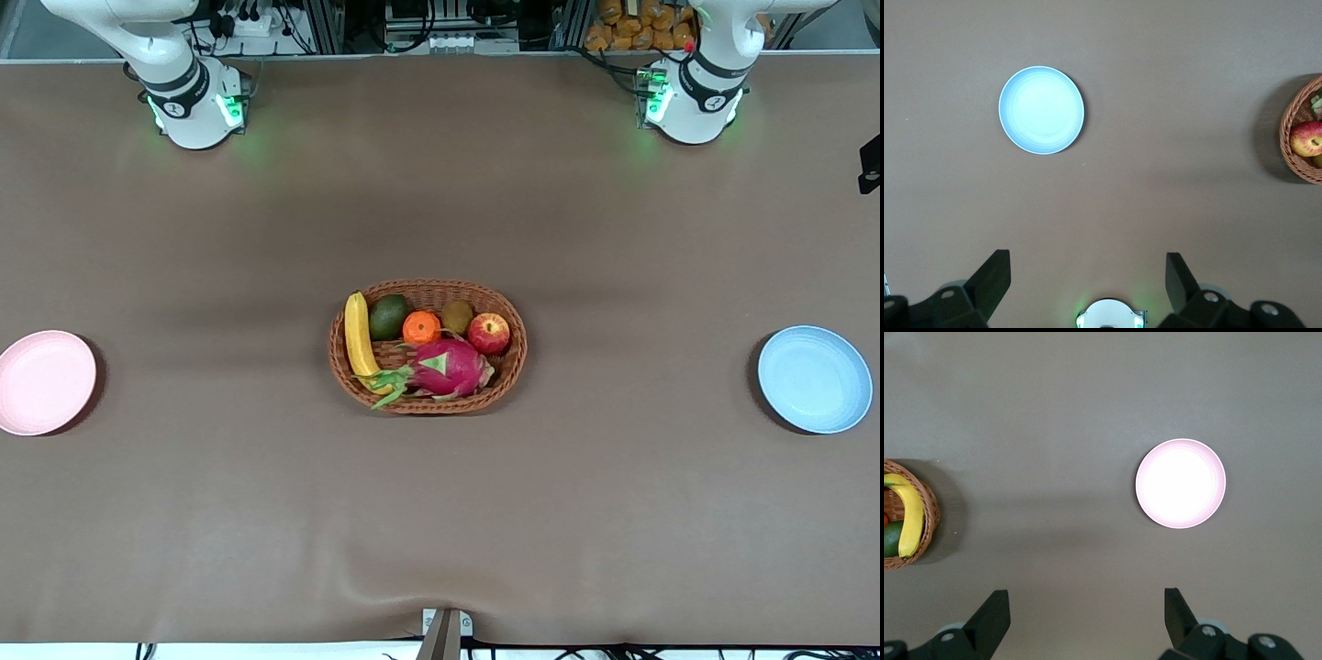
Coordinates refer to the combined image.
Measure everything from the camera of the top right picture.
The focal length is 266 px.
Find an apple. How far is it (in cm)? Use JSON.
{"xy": [1308, 139], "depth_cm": 53.3}
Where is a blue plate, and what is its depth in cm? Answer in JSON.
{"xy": [1042, 110], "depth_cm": 62.5}
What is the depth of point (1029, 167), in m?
0.67
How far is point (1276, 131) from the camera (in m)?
0.61
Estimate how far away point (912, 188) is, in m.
0.70
